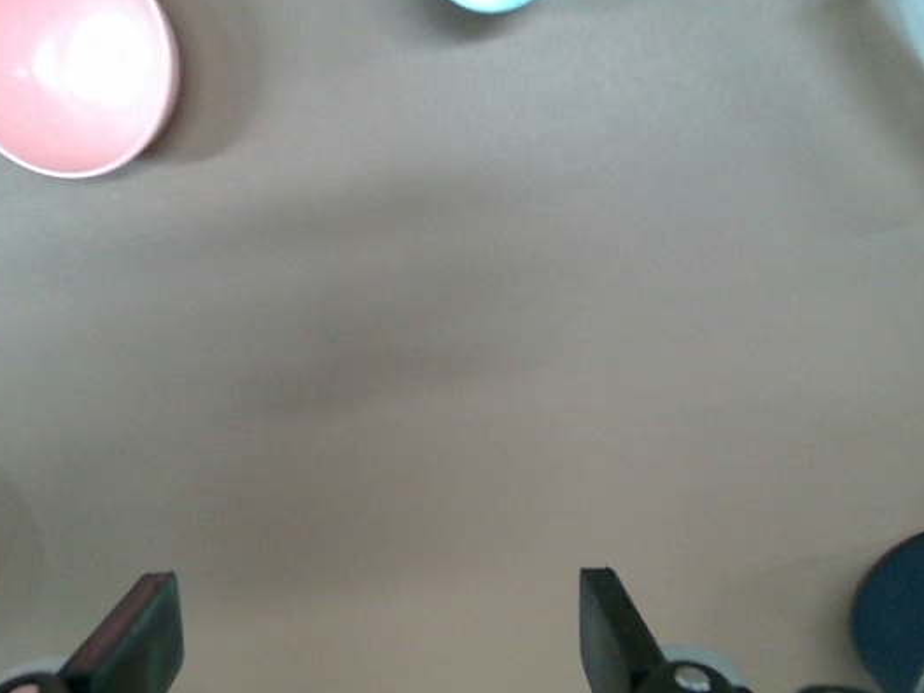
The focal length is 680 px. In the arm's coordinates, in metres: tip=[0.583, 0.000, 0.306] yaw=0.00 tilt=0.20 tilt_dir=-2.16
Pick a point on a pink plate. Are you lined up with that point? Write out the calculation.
Pink plate: pixel (56, 41)
Spot straight below the gripper: (457, 292)
Offset right in the image ≈ -0.247 m
Offset up in the image ≈ 0.163 m
Image right, in the arm's axes = (cos(yaw), sin(yaw)) = (cos(0.00), sin(0.00)) = (1.000, 0.000)
Image up, in the arm's axes = (-sin(yaw), cos(yaw)) = (0.000, 1.000)
Move = offset right · image right + offset up · image up = -0.247 · (1.000, 0.000) + 0.163 · (0.000, 1.000) = (-0.247, 0.163) m
New position = tip + move = (0.583, 0.000) + (-0.247, 0.163) = (0.336, 0.163) m
Length of the move = √((-0.247)² + 0.163²) = 0.296 m
Lined up (within 0.02 m)? 0.296 ≥ 0.02, so no
